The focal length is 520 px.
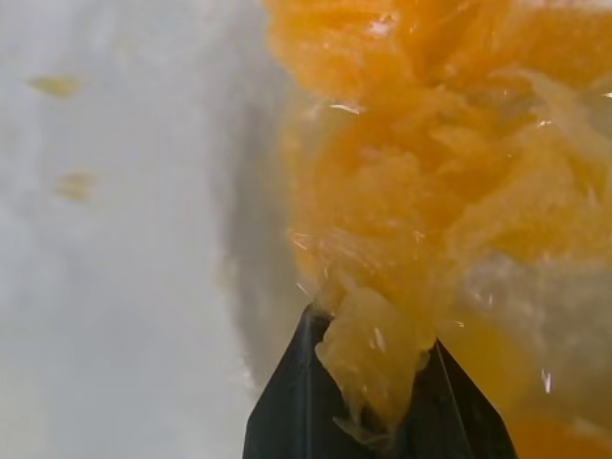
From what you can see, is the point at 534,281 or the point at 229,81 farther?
the point at 229,81

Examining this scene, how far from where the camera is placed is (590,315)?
88 mm

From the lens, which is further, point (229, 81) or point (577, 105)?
point (229, 81)

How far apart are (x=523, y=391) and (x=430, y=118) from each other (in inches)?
1.99

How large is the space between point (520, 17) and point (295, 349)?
0.229ft

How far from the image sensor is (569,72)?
0.093 meters

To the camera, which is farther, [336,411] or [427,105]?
[427,105]

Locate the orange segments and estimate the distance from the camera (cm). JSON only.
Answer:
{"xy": [375, 354], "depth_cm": 6.8}

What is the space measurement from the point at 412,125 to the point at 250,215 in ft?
0.134

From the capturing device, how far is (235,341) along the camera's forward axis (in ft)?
0.373

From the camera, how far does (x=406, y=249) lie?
78mm

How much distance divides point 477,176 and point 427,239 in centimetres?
1.4

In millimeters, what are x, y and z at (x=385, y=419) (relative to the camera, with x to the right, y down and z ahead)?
(10, 24, 65)

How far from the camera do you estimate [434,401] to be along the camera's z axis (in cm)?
6.7

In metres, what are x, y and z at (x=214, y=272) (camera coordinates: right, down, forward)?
(-0.021, 0.010, 0.118)

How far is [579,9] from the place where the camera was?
9.3cm

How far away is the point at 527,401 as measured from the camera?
9.0 centimetres

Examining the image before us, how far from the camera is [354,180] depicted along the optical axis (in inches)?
3.32
